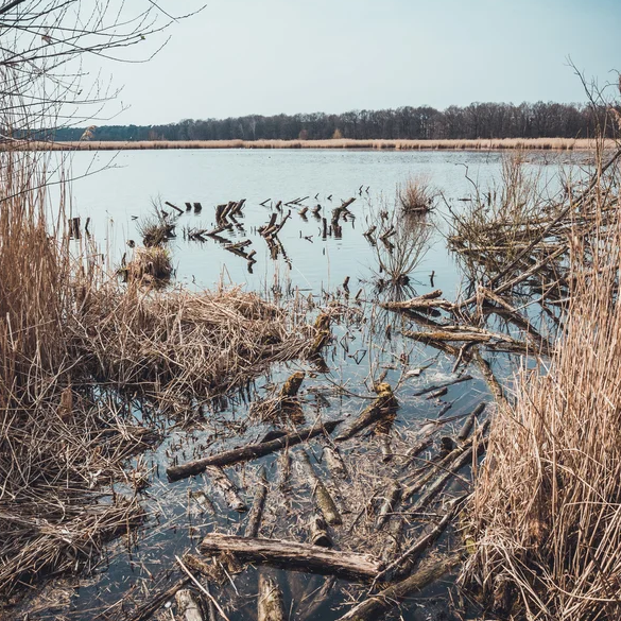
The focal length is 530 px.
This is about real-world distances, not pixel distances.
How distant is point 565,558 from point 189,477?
2469 millimetres

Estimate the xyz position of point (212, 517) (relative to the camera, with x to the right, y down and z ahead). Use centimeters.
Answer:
(-62, 132, 336)

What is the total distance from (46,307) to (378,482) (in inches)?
118

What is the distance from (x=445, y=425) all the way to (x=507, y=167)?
717 cm

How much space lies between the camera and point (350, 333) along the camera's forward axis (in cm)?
716

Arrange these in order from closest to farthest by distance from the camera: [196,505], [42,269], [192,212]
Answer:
1. [196,505]
2. [42,269]
3. [192,212]

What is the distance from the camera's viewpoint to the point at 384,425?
4.58 metres

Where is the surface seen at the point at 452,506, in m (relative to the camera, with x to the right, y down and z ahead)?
(0.89, 1.23, 3.28)

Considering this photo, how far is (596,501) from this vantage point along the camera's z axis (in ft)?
7.39

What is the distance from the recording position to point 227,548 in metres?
2.95

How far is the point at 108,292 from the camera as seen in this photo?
575 centimetres

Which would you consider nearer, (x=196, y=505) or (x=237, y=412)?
(x=196, y=505)

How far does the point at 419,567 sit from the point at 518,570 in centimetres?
54

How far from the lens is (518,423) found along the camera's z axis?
2569 mm

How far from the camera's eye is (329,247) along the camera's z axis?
1419 cm

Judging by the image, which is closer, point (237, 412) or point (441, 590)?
point (441, 590)

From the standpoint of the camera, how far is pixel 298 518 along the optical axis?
332 cm

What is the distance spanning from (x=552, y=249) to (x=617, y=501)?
24.8ft

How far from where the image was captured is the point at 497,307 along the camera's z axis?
848 centimetres

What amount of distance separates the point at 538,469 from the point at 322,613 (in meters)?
1.29

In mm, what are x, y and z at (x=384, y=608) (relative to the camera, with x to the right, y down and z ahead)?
(367, 1474, 2591)

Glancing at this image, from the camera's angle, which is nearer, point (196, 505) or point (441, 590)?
point (441, 590)

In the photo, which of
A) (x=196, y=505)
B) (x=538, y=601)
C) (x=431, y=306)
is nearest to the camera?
(x=538, y=601)
